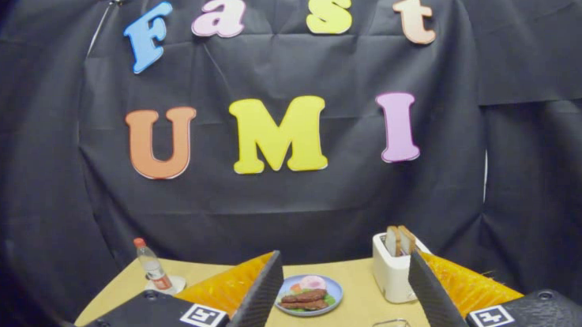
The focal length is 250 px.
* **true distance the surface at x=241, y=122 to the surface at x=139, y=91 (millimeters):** 539
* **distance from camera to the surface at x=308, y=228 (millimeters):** 954
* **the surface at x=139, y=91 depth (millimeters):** 945
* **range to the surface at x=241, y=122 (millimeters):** 945
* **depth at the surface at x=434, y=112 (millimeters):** 889
